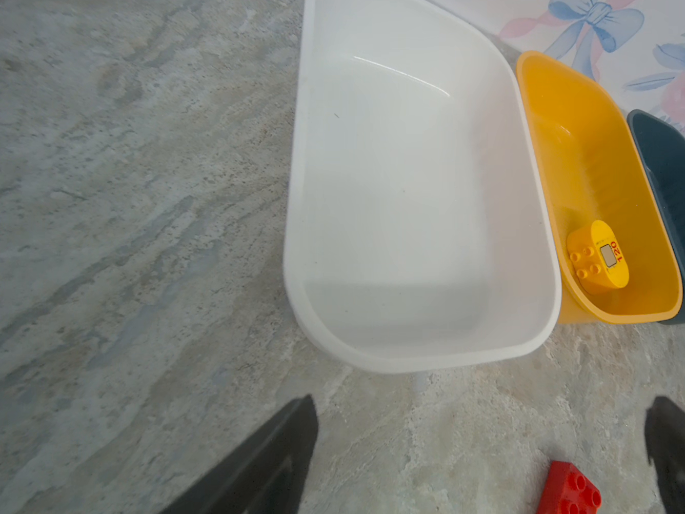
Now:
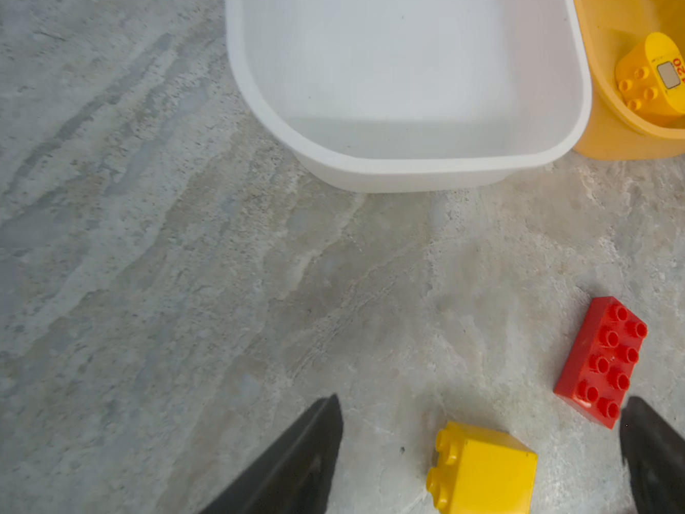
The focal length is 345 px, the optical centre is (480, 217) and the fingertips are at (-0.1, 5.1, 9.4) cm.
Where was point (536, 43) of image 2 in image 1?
[512, 230]
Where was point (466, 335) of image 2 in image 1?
[439, 513]
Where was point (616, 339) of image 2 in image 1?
[576, 511]
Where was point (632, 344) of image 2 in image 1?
[589, 513]
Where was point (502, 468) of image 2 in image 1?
out of view
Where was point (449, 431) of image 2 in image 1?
out of view
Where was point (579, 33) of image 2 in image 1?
[551, 235]
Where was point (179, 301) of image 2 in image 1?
[144, 495]
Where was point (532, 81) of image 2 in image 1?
[507, 260]
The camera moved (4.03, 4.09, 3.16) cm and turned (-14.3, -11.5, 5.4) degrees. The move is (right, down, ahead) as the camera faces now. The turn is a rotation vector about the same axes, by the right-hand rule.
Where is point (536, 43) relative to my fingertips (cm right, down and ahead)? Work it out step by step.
Same point in image 1: (512, 230)
Lens distortion: small, but non-square pixels can throw off triangulation
Estimated depth ≈ 21.8 cm
Right of the camera ≈ 3.6 cm
Down from the camera ≈ -10.3 cm
Offset = (right, down, depth) - fingertips = (3.6, -10.3, 21.8) - (-0.1, 5.1, 9.4) = (3.7, -15.4, 12.4) cm
Would the fingertips close on that exact spot? no
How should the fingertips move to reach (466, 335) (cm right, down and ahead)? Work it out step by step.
Same point in image 1: (439, 513)
Lens distortion: small
With the camera's turn undone = (439, 513) rotated by (14.3, 11.5, -5.4) degrees = (530, 388)
Disparity in x = 530 - 466 = 64 px
Pixels from centre = 530 - 480 = 50 px
Depth = (focal length * move right - pixels from centre * move ahead) / disparity = (345 * 4.03 - 50 * 3.16) / 64 = (1390.35 - 158) / 64 = 1232.35 / 64 = 19.3 cm
Right of the camera ≈ -0.8 cm
Down from the camera ≈ 6.1 cm
Offset = (right, down, depth) - fingertips = (-0.8, 6.1, 19.3) - (-0.1, 5.1, 9.4) = (-0.7, 1.0, 9.9) cm
Would the fingertips close on that exact spot? no
